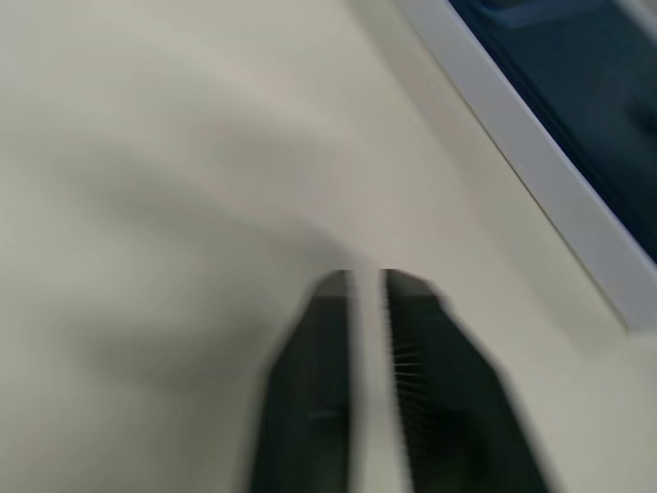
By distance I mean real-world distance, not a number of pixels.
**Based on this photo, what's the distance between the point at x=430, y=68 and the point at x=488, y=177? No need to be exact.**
5 cm.

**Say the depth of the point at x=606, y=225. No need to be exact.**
14 cm.

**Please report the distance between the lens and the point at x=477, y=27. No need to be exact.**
16 cm.

